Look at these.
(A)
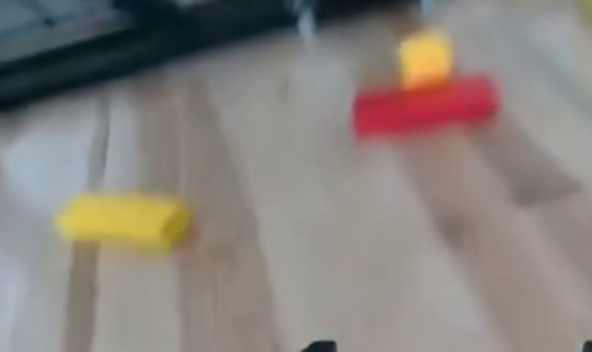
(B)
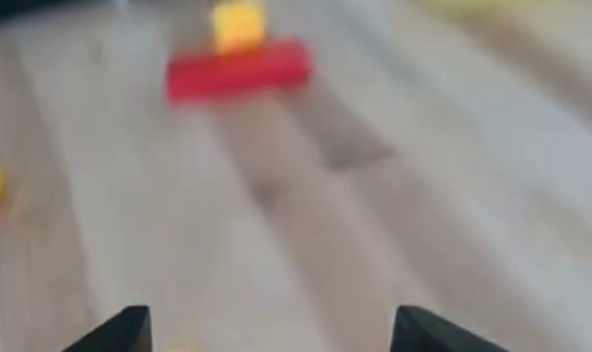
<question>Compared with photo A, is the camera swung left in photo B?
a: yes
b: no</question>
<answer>b</answer>
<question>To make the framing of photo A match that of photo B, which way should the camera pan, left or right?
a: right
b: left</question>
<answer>a</answer>
